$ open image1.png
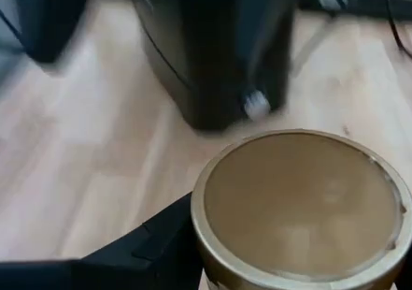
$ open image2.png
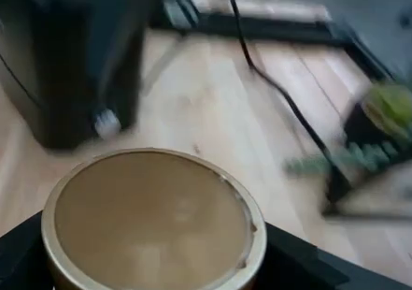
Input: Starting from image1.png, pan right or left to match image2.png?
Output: right
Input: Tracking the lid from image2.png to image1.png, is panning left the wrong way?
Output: yes
